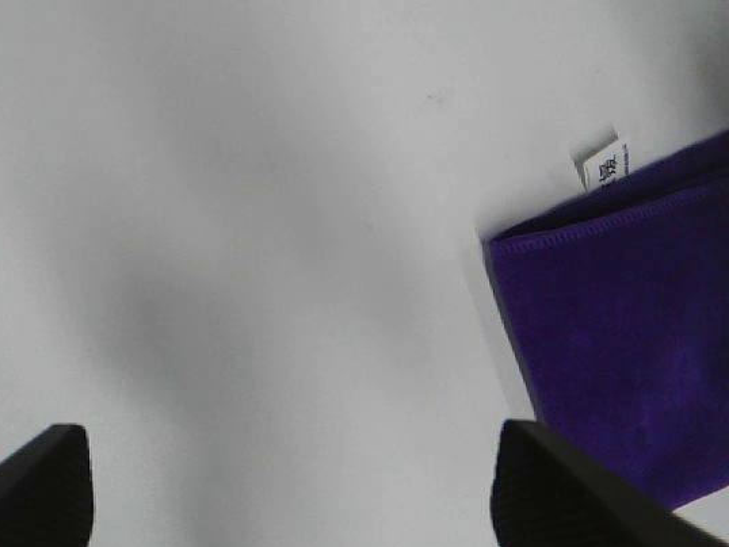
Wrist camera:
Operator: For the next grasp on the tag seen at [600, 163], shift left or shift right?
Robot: Should be right.
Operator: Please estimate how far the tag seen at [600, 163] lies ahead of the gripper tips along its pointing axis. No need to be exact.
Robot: That'd be 0.20 meters.
